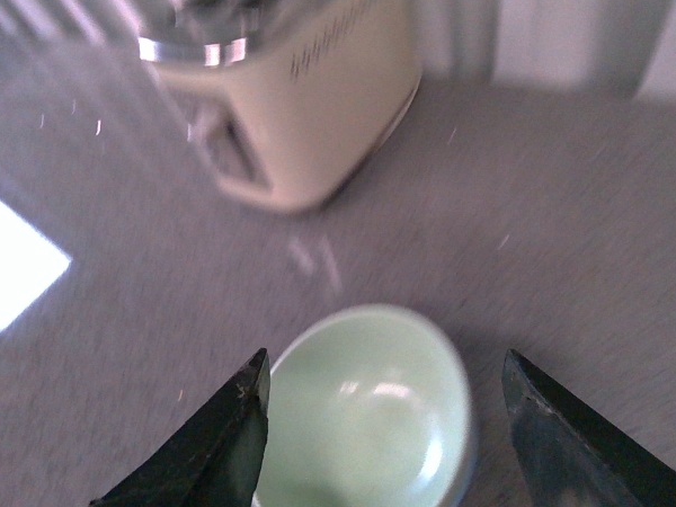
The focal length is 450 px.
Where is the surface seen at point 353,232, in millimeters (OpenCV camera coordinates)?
(15, -20, 441)

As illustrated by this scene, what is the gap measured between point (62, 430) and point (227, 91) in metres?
0.31

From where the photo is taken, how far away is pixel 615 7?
40.4cm

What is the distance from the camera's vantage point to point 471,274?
378 mm

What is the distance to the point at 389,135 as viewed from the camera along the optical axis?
0.53m

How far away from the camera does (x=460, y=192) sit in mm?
444

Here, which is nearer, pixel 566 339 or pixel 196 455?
pixel 196 455

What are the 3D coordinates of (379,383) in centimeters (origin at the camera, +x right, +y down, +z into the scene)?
(2.9, 9.1, 31.0)

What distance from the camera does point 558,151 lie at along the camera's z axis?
0.45m

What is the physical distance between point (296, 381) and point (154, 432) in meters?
0.14

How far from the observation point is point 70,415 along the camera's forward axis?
38.2cm

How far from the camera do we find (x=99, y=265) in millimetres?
499

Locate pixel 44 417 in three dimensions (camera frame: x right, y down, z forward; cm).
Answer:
(-25.6, 14.3, 38.7)

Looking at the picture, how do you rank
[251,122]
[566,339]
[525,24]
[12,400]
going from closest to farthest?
[566,339] → [251,122] → [12,400] → [525,24]

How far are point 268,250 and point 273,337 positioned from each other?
0.336ft

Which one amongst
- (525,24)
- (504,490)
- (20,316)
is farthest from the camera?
(20,316)

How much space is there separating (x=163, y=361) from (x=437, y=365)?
24.7 cm

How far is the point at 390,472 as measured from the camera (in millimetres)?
286

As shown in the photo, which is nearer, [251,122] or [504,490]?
[504,490]

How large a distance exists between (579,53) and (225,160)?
1.211ft

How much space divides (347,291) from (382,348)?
10.6 centimetres

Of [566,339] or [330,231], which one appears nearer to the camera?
[566,339]

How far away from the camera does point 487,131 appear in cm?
49.5
